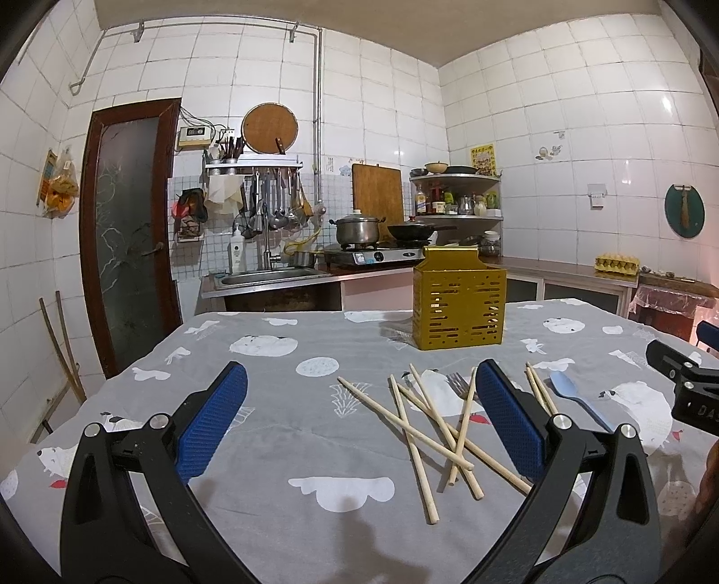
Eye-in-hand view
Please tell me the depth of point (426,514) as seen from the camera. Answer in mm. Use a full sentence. Point (426,514) is at a depth of 138 millimeters.
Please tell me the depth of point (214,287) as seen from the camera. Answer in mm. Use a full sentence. Point (214,287) is at a depth of 1026 millimeters.
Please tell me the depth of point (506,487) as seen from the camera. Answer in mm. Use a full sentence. Point (506,487) is at a depth of 146 millimeters.
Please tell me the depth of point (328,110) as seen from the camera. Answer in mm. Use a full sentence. Point (328,110) is at a depth of 1638 millimeters.
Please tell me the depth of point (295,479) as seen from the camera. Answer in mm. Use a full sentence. Point (295,479) is at a depth of 175 millimeters.
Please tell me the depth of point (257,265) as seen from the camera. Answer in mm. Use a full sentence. Point (257,265) is at a depth of 1548 millimeters.
